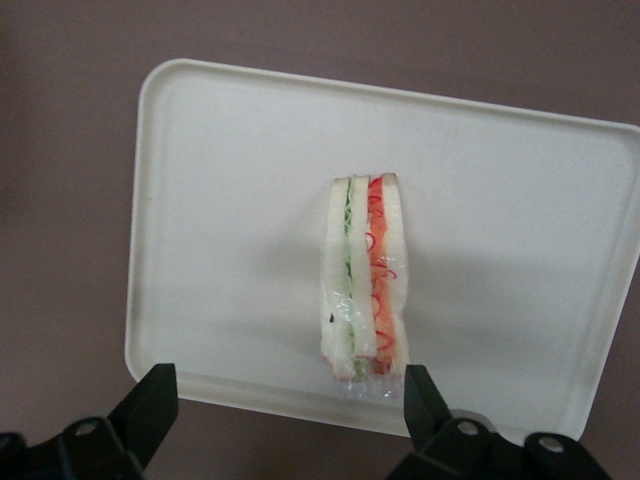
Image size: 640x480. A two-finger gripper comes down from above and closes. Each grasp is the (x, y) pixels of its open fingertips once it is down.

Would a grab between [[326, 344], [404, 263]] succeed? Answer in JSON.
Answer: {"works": false, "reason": "slips"}

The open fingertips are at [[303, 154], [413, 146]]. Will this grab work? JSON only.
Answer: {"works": false, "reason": "misses"}

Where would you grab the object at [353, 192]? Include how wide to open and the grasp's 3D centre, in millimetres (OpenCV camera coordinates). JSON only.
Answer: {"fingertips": [[305, 278], [424, 278]], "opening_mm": 77, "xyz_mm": [27, 22, 255]}

